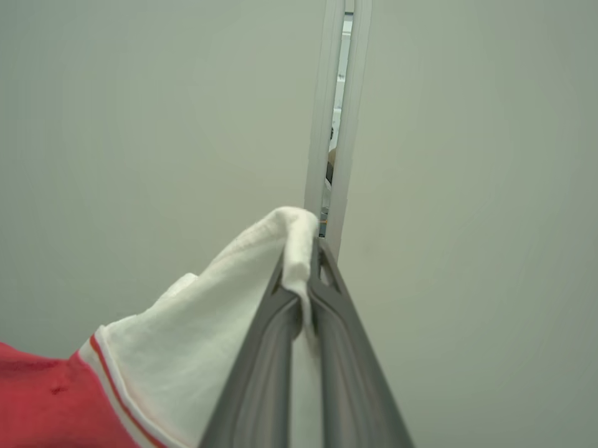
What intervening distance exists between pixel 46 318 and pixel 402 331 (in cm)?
83.3

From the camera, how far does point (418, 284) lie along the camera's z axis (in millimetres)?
607

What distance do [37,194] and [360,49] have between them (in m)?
0.78

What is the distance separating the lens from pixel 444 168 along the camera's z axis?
1.891 ft

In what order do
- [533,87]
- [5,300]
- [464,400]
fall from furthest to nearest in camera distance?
[5,300] → [464,400] → [533,87]

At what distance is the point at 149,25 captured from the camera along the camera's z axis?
0.62 m

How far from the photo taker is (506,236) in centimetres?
57.7

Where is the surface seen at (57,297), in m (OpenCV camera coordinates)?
(-0.579, 0.178, 0.716)

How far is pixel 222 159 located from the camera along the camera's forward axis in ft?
2.09

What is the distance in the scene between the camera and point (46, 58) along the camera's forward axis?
65.0 centimetres

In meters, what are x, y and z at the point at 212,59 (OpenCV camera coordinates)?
(-0.175, -0.335, 0.616)

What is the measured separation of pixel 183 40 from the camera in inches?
24.30

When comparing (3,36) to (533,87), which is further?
(3,36)

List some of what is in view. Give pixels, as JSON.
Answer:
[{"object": "garment", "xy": [197, 335]}]

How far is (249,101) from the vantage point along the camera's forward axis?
61.8 cm

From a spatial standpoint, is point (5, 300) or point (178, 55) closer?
point (178, 55)

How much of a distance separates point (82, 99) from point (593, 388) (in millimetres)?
1153

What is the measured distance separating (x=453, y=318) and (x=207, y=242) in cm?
52.7
